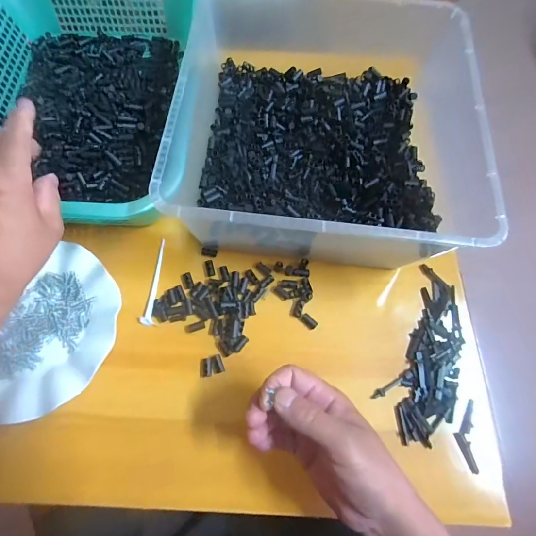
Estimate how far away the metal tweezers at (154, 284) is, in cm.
42.5
